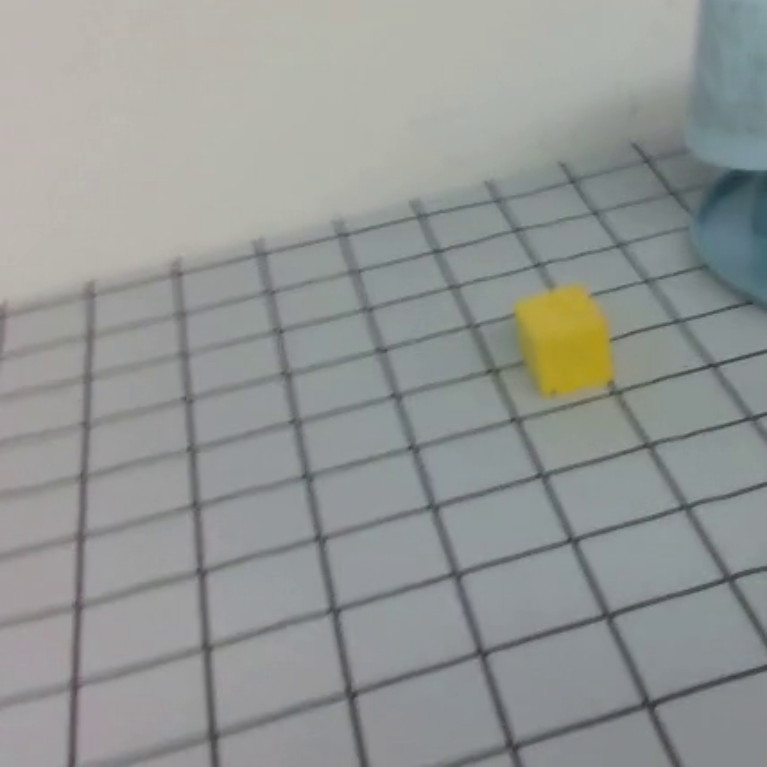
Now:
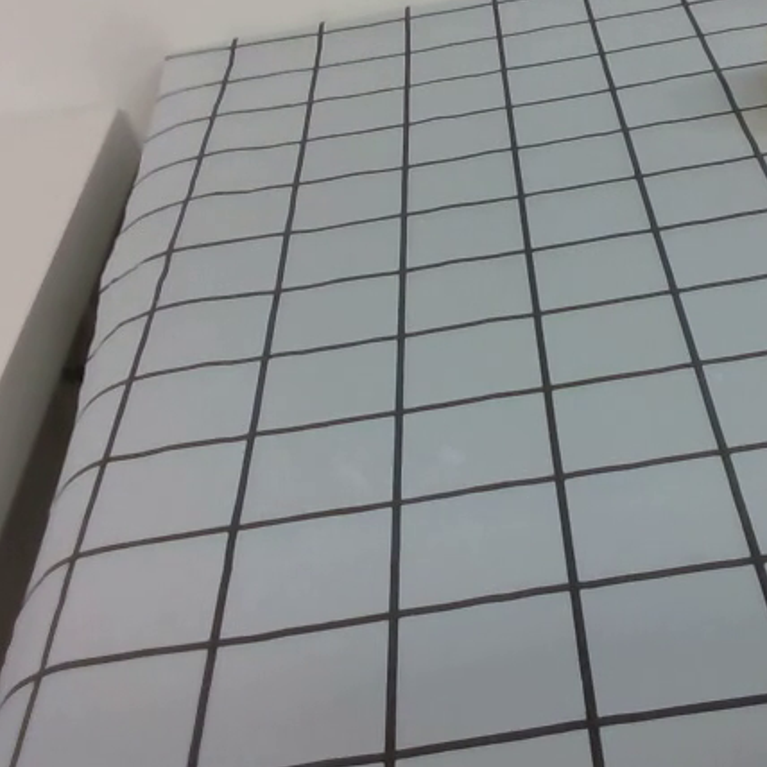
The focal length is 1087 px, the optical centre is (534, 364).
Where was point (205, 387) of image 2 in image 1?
[15, 735]
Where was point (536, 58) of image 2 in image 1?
[307, 316]
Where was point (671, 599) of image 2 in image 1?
out of view
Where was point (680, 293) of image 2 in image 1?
[460, 577]
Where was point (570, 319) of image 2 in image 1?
[365, 617]
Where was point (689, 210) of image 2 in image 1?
[462, 482]
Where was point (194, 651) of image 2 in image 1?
out of view
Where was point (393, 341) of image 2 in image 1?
[198, 659]
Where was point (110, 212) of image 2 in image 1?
out of view
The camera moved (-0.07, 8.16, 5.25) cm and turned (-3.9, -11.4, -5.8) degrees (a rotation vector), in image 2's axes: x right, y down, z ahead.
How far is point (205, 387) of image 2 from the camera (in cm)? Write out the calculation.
Same point in image 1: (15, 735)
Lens distortion: small
Corrected for the turn = (15, 735) rotated by (3.9, 11.4, 5.8) degrees = (240, 592)
Disparity in y = 592 - 387 = 205 px
Pixels from centre = 592 - 364 = 228 px
Depth = (focal length * move down - pixels from centre * move ahead) / disparity = (1087 * 8.16 - 228 * 5.25) / 205 = (8869.92 - 1197) / 205 = 7672.92 / 205 = 37.4 cm
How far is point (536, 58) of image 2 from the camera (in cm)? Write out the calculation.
Same point in image 1: (307, 316)
Lens distortion: small
Corrected for the turn = (307, 316) rotated by (3.9, 11.4, 5.8) degrees = (535, 232)
Disparity in y = 232 - 58 = 174 px
Pixels from centre = 232 - 364 = -132 px
Depth = (focal length * move down - pixels from centre * move ahead) / disparity = (1087 * 8.16 - (-132) * 5.25) / 174 = (8869.92 - (-693)) / 174 = 9562.92 / 174 = 55.0 cm
